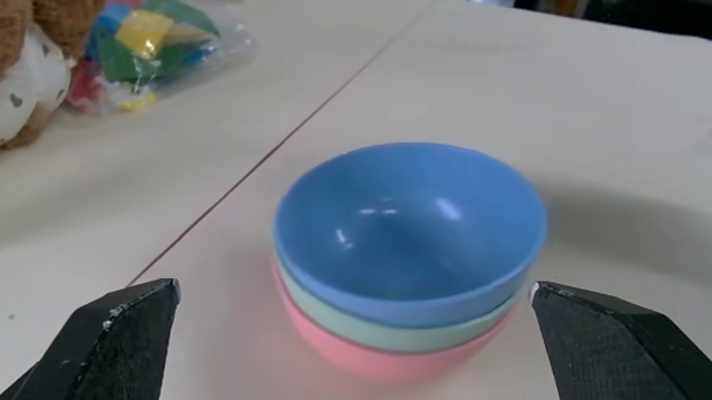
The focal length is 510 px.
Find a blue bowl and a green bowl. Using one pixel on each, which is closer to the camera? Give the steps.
Blue bowl: at (407, 234), depth: about 30.5 cm
Green bowl: at (355, 329), depth: about 22.1 cm
Comparison: 22.1 < 30.5
Answer: green bowl
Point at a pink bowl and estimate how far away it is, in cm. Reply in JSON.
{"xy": [359, 360], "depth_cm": 23.3}
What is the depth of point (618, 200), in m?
0.37
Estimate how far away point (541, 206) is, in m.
0.24
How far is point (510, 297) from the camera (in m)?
0.22
